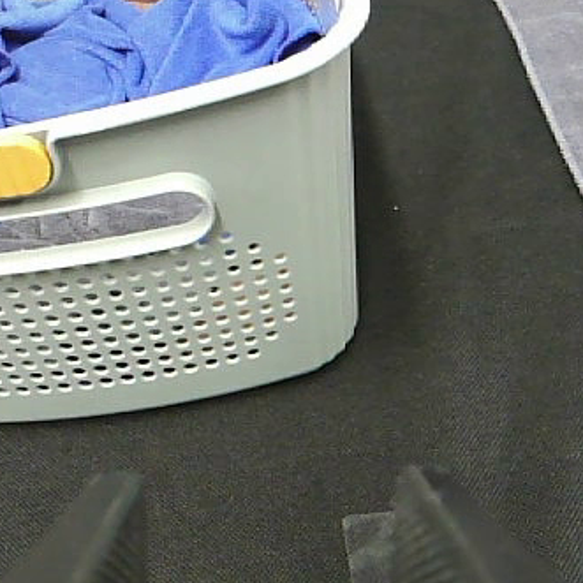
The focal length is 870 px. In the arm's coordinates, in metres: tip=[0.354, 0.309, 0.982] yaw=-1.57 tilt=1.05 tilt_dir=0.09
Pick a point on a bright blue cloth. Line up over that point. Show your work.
Bright blue cloth: pixel (110, 44)
Spot straight below the gripper: below the picture
Offset right in the picture ≈ -0.115 m
Offset up in the picture ≈ 0.392 m
Picture right, in the arm's axes = (cos(yaw), sin(yaw)) = (cos(-1.57), sin(-1.57)) = (0.001, -1.000)
Picture up, in the arm's axes = (-sin(yaw), cos(yaw)) = (1.000, 0.001)
Move = offset right * picture right + offset up * picture up = -0.115 * (0.001, -1.000) + 0.392 * (1.000, 0.001) = (0.392, 0.115) m
New position = tip + move = (0.354, 0.309) + (0.392, 0.115) = (0.746, 0.424) m
Distance to move = sqrt(0.392^2 + 0.115^2) = 0.409 m
Already lined up (within 0.02 m)? 0.409 >= 0.02, so no
